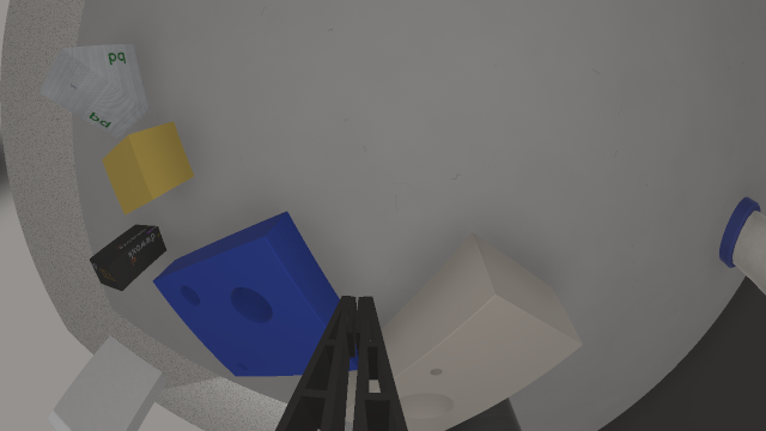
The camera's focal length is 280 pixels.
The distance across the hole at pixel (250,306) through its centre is 3.5 centimetres.
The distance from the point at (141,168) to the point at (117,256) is 8.9 centimetres.
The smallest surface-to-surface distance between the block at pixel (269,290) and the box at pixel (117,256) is 1.2 centimetres.
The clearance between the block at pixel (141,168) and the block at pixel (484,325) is 18.9 centimetres.
